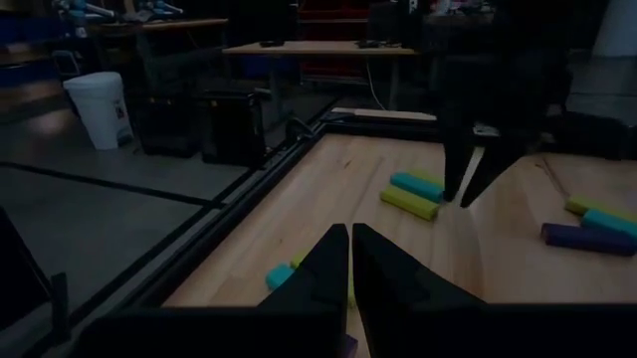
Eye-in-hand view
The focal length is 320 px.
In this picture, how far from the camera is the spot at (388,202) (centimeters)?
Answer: That's 42.9 centimeters.
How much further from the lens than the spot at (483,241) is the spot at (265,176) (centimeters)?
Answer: Approximately 11.9 centimeters.
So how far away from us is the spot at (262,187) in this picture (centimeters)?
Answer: Around 45.1 centimeters.
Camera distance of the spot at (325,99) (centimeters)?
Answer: That's 371.6 centimeters.
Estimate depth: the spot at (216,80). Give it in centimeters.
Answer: 377.8 centimeters.
